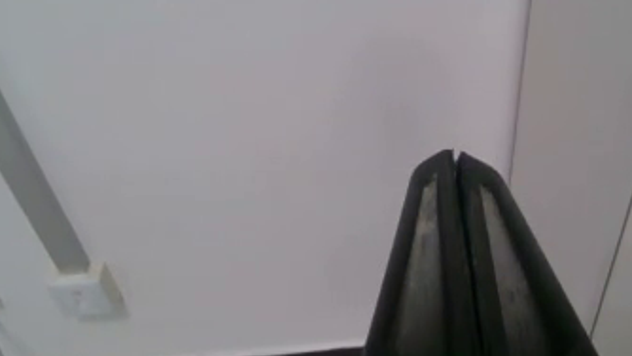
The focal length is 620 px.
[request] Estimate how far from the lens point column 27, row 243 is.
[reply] ~803 millimetres
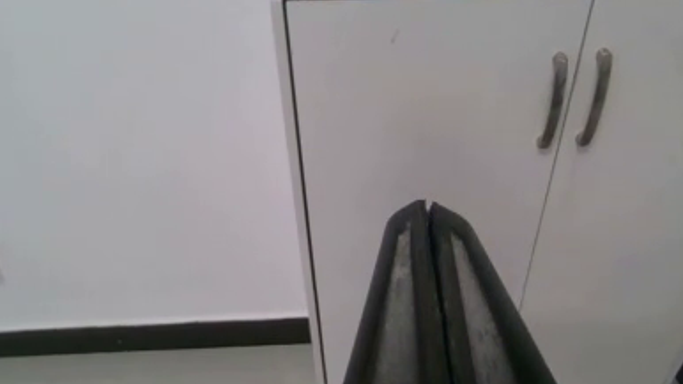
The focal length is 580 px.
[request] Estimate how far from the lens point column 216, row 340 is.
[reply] ~1057 millimetres
